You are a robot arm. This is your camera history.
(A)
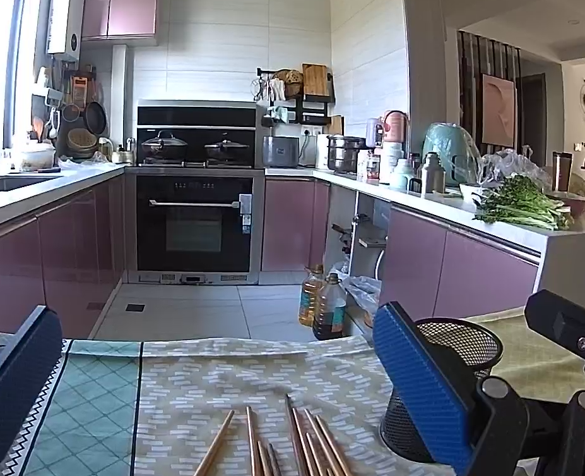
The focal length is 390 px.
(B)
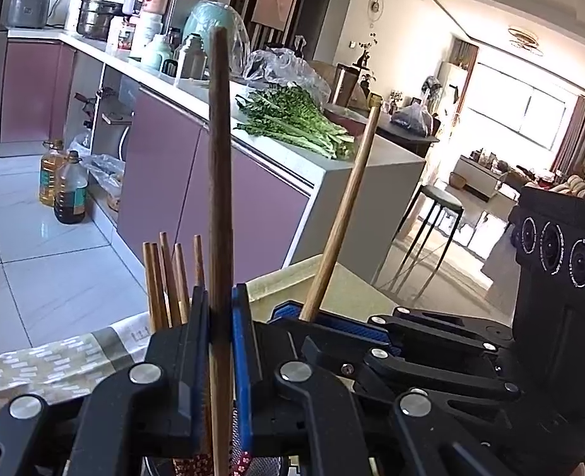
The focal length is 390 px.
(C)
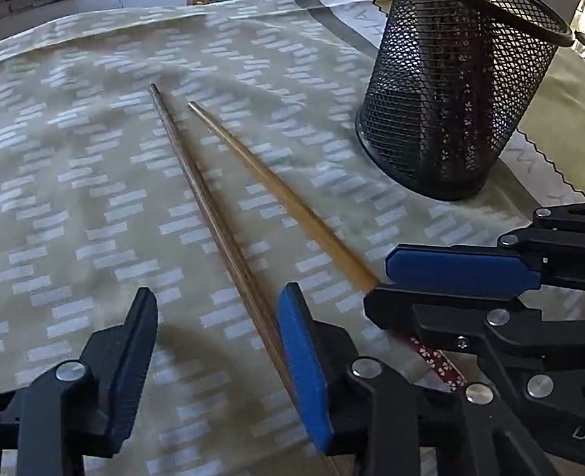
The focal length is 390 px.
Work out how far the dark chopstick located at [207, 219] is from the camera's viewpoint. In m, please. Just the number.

0.15

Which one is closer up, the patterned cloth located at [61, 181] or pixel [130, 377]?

pixel [130, 377]

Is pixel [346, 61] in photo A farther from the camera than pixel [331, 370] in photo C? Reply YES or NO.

YES.

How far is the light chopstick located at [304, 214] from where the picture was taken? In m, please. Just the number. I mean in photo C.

0.16

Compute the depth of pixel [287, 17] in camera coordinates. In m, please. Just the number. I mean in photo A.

2.73

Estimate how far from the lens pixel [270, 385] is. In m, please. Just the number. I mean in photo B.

0.08

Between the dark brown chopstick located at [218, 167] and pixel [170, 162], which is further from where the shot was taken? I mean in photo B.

pixel [170, 162]

